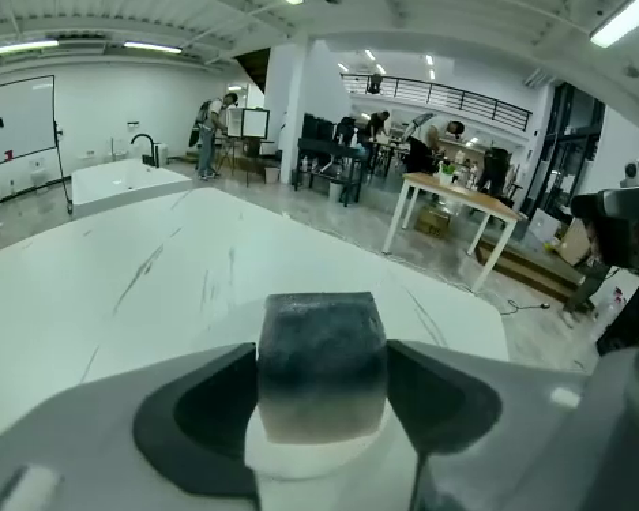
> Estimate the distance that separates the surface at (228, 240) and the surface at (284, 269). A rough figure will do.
0.1 meters.
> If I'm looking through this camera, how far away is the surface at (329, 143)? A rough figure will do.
2.8 meters.
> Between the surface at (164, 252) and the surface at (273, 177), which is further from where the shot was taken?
The surface at (273, 177).
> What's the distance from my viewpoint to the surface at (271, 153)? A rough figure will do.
4.2 meters.
